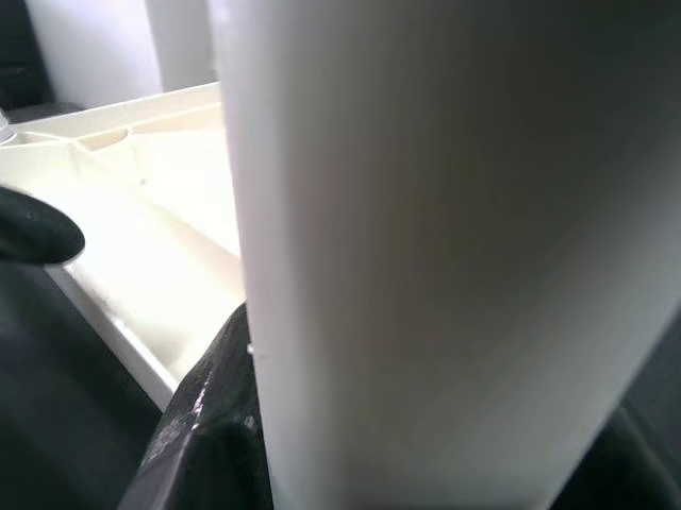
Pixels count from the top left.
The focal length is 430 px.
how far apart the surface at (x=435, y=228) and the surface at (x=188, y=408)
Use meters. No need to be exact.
0.04
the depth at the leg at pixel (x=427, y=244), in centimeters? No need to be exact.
5
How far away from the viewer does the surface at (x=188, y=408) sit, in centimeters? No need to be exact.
6
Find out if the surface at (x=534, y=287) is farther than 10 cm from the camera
No.
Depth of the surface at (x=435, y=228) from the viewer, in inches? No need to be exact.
2
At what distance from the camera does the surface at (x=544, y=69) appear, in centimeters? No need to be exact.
4
